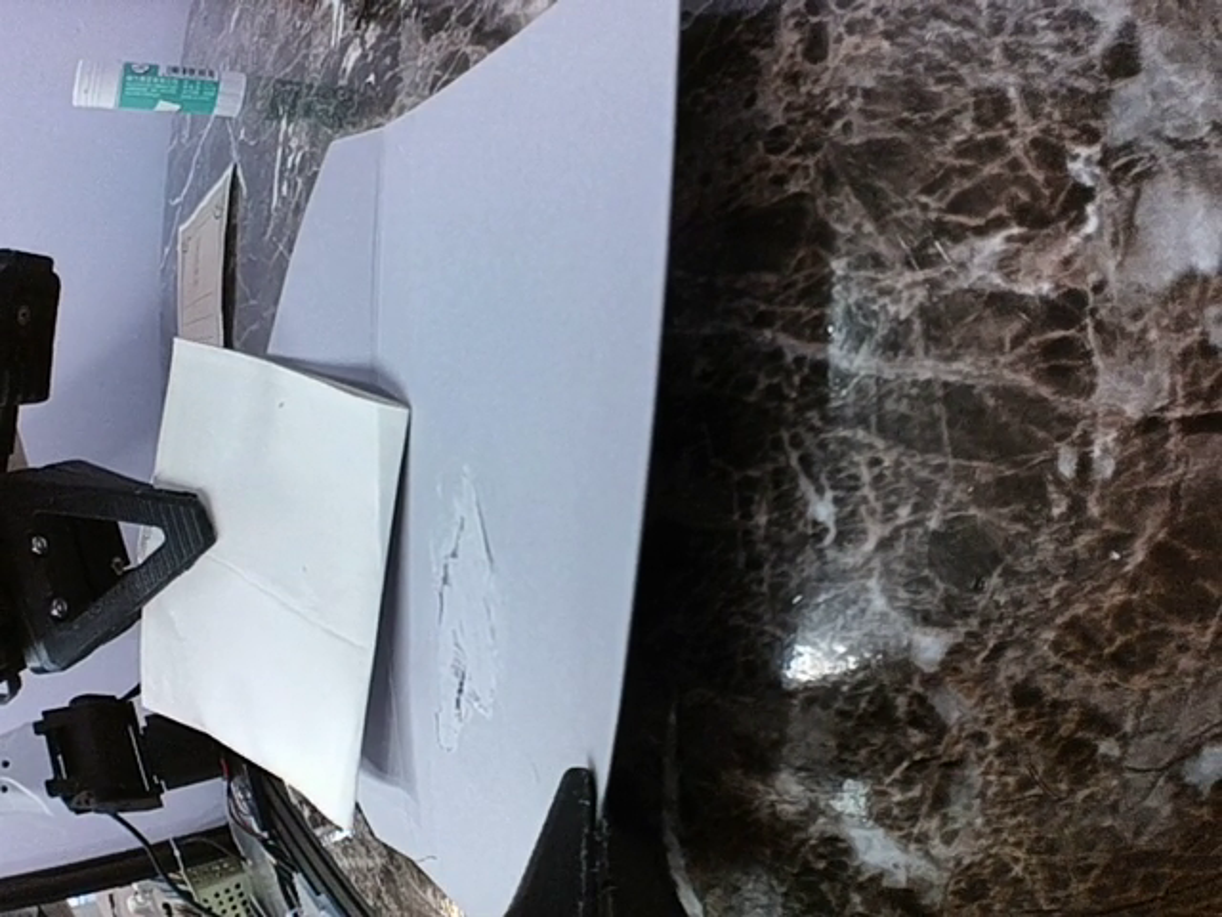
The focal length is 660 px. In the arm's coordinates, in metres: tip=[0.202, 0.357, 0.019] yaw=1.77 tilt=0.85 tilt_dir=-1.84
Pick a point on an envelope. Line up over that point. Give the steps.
Envelope: pixel (256, 640)
Going straight down, the gripper lands at: (641, 767)
Error right in the picture ≈ -0.122 m
Error up in the picture ≈ -0.007 m (as if seen from straight overhead; perspective puts the point's pixel above the landing spot)
Picture right, in the arm's axes = (cos(yaw), sin(yaw)) = (cos(1.77), sin(1.77)) = (-0.198, 0.980)
Picture up, in the arm's axes = (-sin(yaw), cos(yaw)) = (-0.980, -0.198)
Move = error right × picture right + error up × picture up = -0.122 × (-0.198, 0.980) + (-0.007) × (-0.980, -0.198) = (0.031, -0.118) m
Goal = tip + move = (0.202, 0.357) + (0.031, -0.118) = (0.233, 0.239) m
Length of the move = √(0.031² + (-0.118)²) = 0.122 m
Already lined up (within 0.02 m)? 0.122 ≥ 0.02, so no
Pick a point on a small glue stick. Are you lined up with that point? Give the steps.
Small glue stick: pixel (142, 86)
Going straight down, the gripper lands at: (641, 767)
Error right in the picture ≈ -0.256 m
Error up in the picture ≈ 0.216 m
Picture right, in the arm's axes = (cos(yaw), sin(yaw)) = (cos(1.77), sin(1.77)) = (-0.198, 0.980)
Picture up, in the arm's axes = (-sin(yaw), cos(yaw)) = (-0.980, -0.198)
Move = error right × picture right + error up × picture up = -0.256 × (-0.198, 0.980) + 0.216 × (-0.980, -0.198) = (-0.161, -0.294) m
Goal = tip + move = (0.202, 0.357) + (-0.161, -0.294) = (0.041, 0.063) m
Length of the move = √((-0.161)² + (-0.294)²) = 0.335 m
Lined up (within 0.02 m)? 0.335 ≥ 0.02, so no
